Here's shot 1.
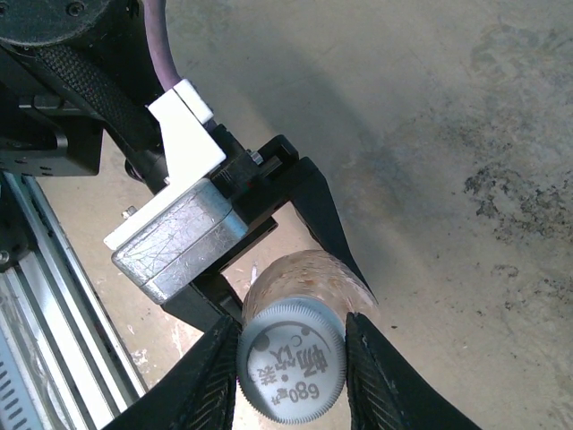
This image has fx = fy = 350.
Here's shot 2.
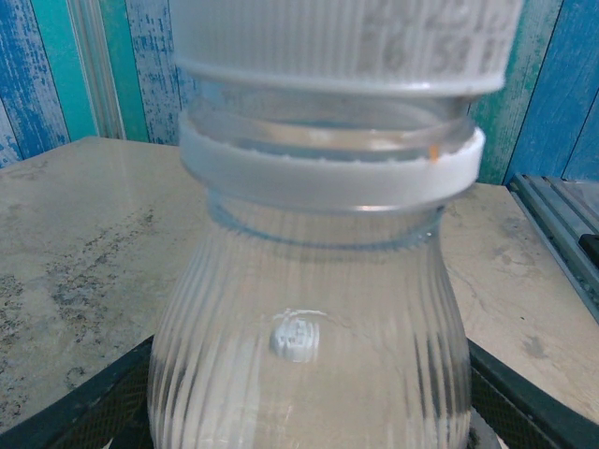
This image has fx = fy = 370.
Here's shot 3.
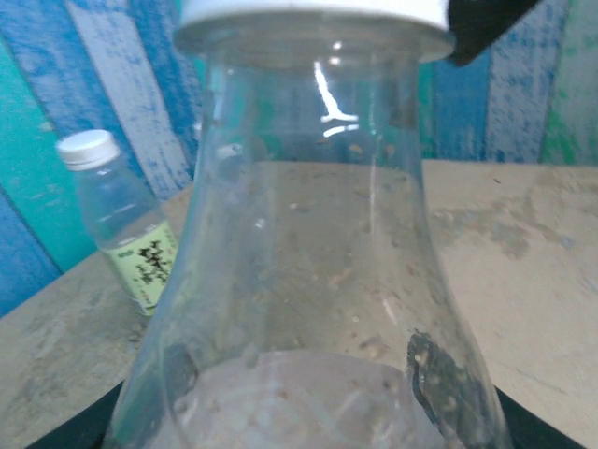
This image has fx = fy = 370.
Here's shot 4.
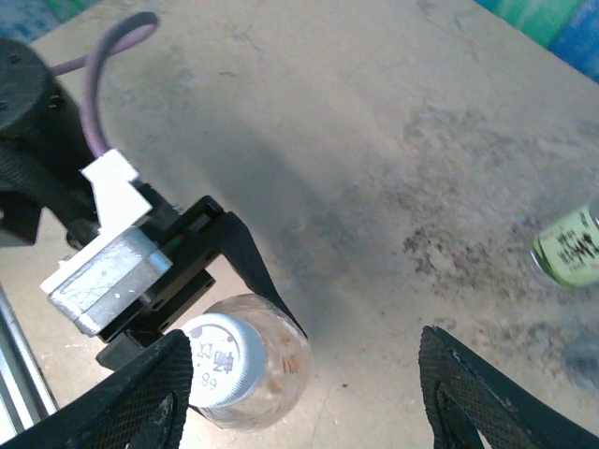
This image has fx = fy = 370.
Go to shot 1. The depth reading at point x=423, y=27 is 15.3 inches.
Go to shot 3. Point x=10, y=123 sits 17.7 inches from the camera.
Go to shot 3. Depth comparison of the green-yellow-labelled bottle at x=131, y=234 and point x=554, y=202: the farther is point x=554, y=202.
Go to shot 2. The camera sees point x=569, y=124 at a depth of 20.9 inches.
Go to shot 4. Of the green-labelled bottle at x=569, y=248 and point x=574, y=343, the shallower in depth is the green-labelled bottle at x=569, y=248.
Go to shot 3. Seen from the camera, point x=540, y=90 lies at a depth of 20.4 inches.
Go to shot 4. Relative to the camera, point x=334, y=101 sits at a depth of 18.5 inches.
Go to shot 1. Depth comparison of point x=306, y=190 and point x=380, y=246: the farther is point x=380, y=246.
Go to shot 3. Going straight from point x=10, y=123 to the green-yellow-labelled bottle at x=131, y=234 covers 11.5 inches.
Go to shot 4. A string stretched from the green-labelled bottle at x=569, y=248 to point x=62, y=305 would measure 14.0 inches.
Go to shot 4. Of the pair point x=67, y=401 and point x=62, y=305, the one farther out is point x=67, y=401.
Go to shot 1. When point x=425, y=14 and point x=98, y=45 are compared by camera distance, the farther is point x=425, y=14.
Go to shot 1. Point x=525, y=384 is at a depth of 12.0 inches.
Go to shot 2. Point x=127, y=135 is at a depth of 28.3 inches.
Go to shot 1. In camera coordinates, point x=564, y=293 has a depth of 12.4 inches.
